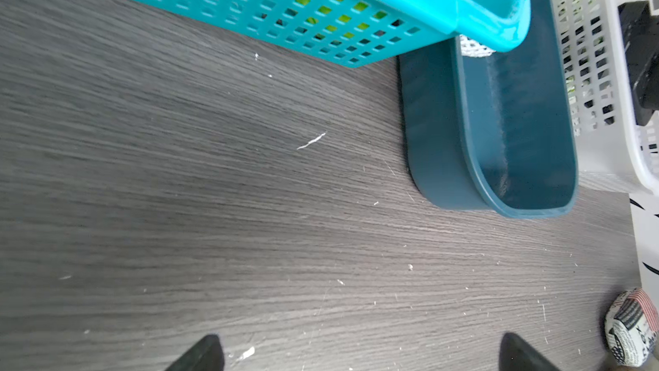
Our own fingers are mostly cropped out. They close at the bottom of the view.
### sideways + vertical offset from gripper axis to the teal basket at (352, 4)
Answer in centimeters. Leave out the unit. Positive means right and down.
(-0.1, -10.0)

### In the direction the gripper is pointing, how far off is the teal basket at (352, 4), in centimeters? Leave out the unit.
8.0

